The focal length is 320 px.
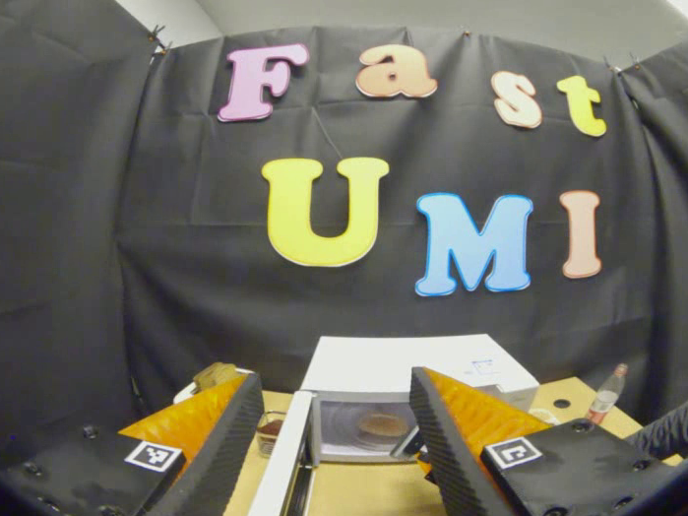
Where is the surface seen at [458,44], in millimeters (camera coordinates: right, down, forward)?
(427, -862, 835)

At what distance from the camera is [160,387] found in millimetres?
866

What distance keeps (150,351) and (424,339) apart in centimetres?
84.7

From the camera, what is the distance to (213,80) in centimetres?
84.4

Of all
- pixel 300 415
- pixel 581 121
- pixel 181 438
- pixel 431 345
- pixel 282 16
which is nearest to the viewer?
pixel 181 438

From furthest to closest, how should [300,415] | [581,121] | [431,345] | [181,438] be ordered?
[581,121], [431,345], [300,415], [181,438]

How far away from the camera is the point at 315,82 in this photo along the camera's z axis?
0.85 m

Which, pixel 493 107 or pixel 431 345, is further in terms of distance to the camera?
pixel 493 107

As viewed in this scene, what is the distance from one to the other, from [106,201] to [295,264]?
0.63m

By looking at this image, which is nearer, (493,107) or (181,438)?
(181,438)

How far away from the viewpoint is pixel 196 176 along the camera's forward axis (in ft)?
2.75

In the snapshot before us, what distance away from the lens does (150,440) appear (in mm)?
76

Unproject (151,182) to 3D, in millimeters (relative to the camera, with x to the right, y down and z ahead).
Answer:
(-607, -259, 829)

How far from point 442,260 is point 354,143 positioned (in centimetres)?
45.5

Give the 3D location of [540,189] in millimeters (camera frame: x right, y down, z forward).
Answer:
(624, -231, 831)

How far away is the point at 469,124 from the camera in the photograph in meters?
0.84

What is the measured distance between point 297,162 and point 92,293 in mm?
755

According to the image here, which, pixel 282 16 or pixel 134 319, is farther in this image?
pixel 282 16

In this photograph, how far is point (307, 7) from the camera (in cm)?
161.4

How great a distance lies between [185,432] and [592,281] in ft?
3.79

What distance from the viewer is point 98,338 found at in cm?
70.6

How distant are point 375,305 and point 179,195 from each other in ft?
2.22

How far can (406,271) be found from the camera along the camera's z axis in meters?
0.85
